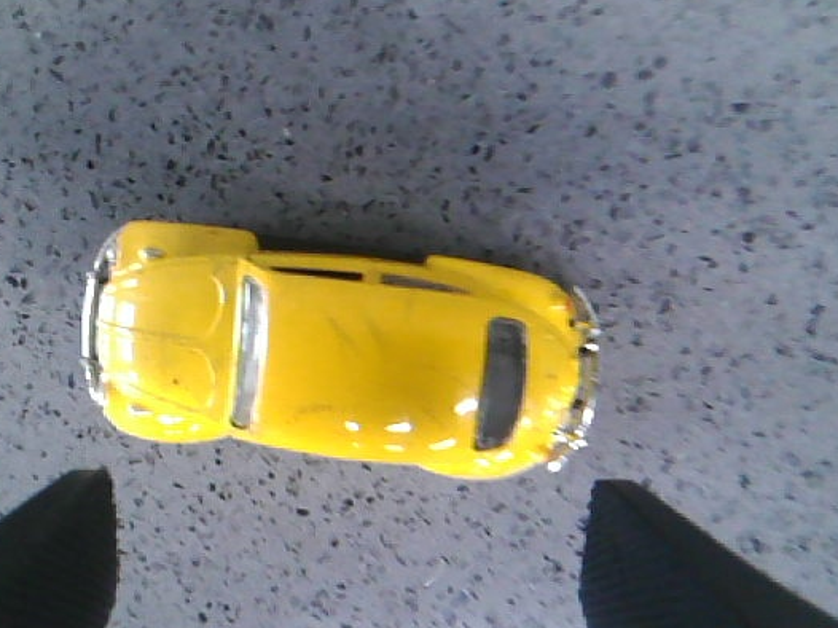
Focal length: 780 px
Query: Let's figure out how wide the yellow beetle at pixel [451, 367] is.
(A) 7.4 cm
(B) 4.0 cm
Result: (B)
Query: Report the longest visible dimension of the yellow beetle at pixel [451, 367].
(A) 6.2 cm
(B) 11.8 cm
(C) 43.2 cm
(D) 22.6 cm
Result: (B)
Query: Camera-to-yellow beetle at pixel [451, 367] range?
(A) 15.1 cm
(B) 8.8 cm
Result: (A)
